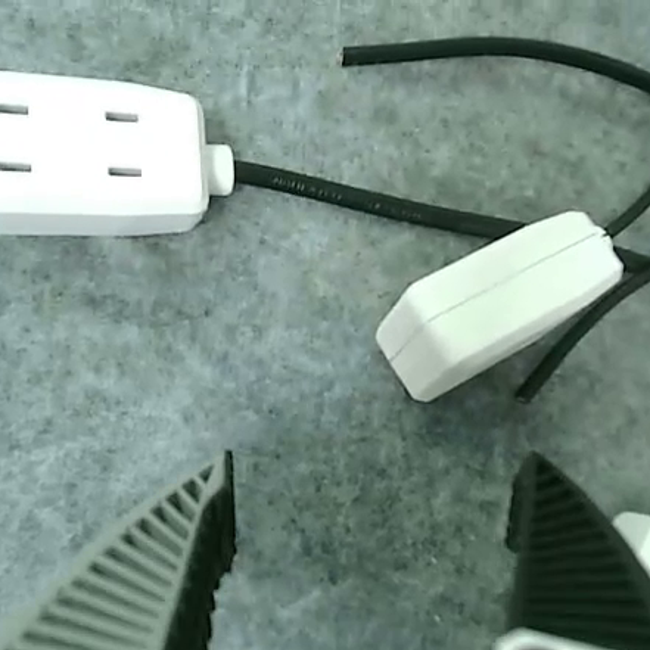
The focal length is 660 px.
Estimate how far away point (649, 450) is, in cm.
16.7
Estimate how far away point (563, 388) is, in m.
0.167
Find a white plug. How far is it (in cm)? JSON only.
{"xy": [68, 155], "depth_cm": 13.8}
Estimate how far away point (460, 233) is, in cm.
16.9
